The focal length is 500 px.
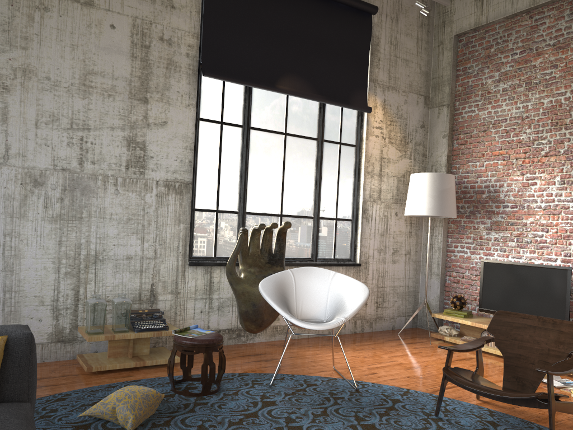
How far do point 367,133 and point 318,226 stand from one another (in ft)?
4.93

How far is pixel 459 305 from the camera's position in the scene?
21.7ft

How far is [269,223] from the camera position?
20.4 feet

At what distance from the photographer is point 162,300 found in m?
5.40

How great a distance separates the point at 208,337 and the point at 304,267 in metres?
1.35

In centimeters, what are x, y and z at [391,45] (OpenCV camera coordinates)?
(150, -265, 709)

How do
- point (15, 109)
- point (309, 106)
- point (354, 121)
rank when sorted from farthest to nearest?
1. point (354, 121)
2. point (309, 106)
3. point (15, 109)

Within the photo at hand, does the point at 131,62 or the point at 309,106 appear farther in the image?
the point at 309,106

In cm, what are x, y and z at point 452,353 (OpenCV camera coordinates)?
(130, 96, 387)

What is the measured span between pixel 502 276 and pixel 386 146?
93.4 inches

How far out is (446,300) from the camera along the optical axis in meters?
7.29

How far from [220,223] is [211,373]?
7.19 ft

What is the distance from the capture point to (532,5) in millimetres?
6219

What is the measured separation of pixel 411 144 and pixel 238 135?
9.29 ft

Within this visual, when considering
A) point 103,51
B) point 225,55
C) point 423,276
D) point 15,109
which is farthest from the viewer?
point 423,276

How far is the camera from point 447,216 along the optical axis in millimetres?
6479

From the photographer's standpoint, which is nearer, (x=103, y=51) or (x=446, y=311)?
(x=103, y=51)

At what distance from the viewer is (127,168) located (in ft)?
16.9

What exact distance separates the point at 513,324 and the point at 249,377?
7.85 ft

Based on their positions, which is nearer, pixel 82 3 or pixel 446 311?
pixel 82 3

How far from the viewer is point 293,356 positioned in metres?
5.47

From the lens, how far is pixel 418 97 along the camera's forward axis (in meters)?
7.42

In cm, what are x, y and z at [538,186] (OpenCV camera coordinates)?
(314, -56, 619)
